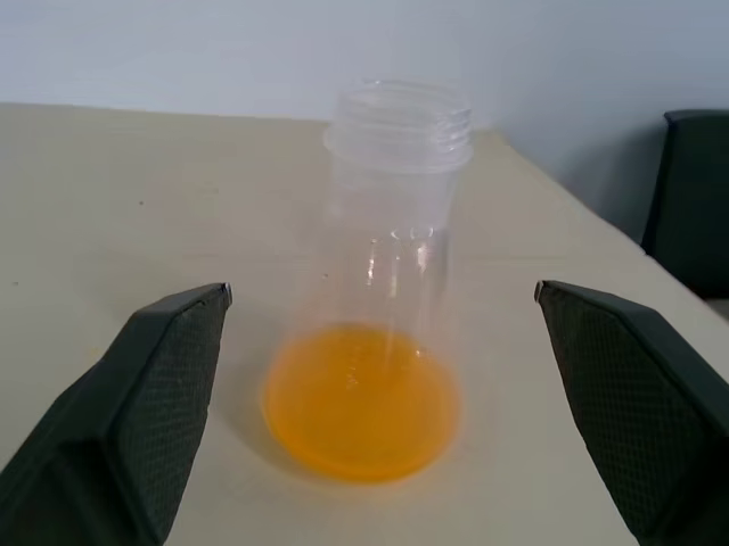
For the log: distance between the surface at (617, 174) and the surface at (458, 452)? It comes to 31.3 inches.
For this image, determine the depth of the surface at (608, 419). I'd say 2.9 inches.
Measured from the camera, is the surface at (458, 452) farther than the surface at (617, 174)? Nope
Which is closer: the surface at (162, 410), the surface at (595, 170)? The surface at (162, 410), I think.
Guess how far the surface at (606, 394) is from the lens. Depth: 2.9 inches.
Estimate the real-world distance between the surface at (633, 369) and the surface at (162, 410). The distance is about 2.8 inches.
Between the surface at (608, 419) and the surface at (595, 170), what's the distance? Best guess: 34.1 inches.
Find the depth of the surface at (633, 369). 2.7 inches, roughly.
